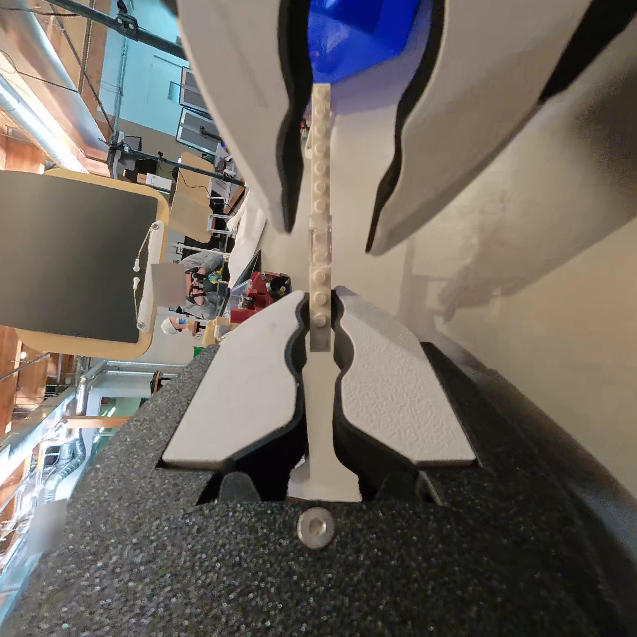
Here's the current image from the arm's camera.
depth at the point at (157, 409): 3 inches
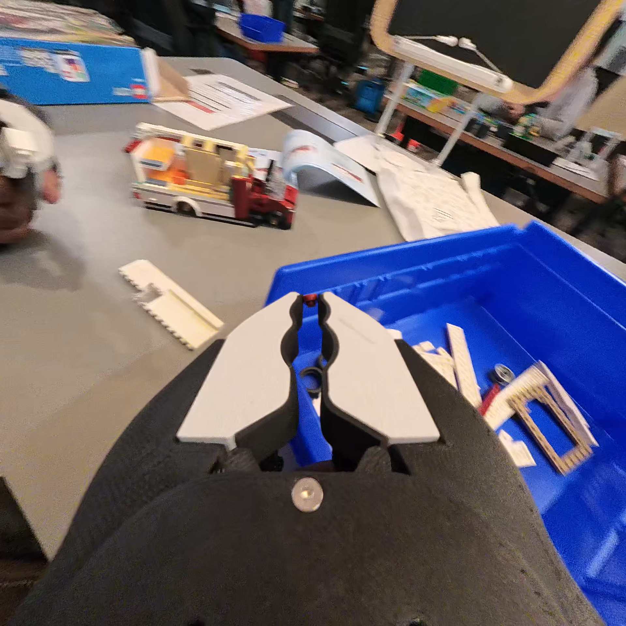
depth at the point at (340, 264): 7 inches
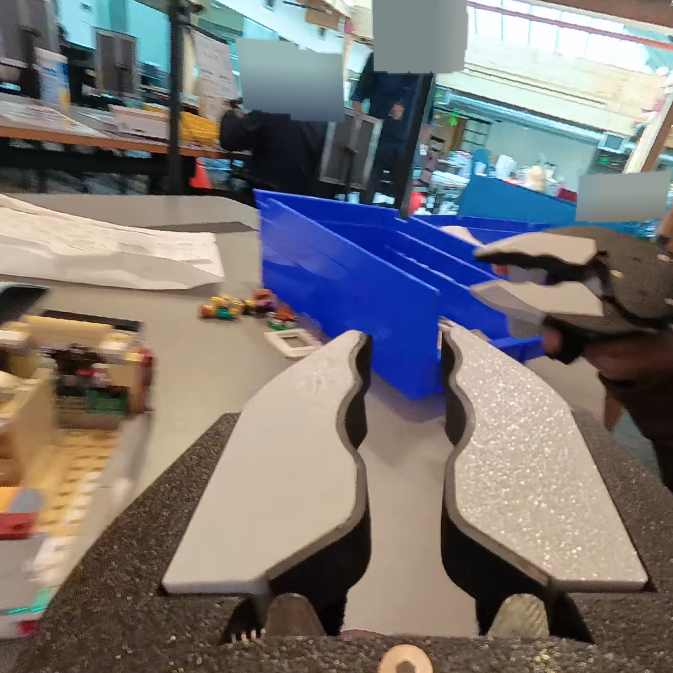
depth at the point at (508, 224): 37 inches
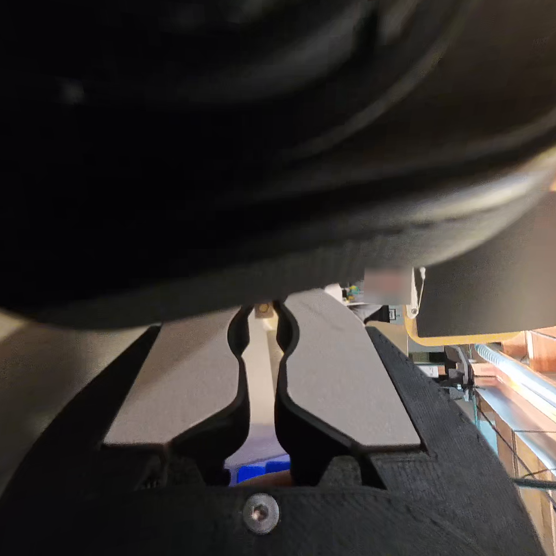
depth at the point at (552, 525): 187 inches
